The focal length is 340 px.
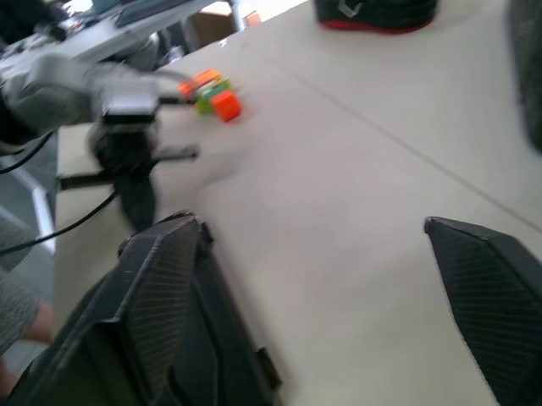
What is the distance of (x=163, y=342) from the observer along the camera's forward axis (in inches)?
2.77

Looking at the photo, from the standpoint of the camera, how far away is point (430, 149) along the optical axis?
0.342 m

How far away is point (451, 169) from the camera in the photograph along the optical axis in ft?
1.039

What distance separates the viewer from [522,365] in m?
0.063

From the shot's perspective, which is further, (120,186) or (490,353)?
(120,186)

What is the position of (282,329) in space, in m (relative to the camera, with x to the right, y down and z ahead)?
(0.011, 0.095, 0.249)

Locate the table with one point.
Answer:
(356, 152)

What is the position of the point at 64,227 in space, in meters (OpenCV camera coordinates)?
(-0.255, 0.032, 0.418)

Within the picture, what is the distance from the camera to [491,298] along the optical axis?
71mm

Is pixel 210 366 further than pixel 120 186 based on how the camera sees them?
No

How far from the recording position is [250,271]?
11.42 inches

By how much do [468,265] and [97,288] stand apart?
82 mm

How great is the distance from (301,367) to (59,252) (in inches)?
12.52

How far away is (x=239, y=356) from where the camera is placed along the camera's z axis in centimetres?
22.5

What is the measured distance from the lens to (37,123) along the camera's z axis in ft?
1.118

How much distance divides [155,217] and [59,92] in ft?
0.500

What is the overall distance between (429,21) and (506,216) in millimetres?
401

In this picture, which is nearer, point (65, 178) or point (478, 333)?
point (478, 333)
